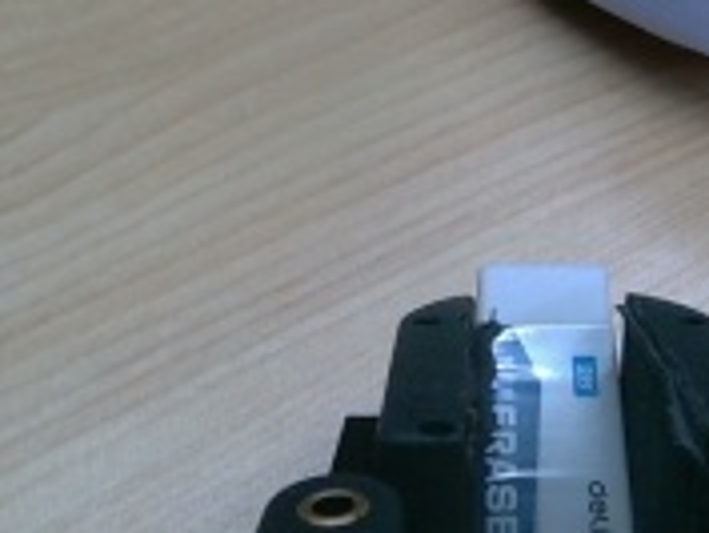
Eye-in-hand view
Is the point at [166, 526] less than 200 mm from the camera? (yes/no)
yes
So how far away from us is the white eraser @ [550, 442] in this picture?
4.0 in
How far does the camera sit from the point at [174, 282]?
6.6 in
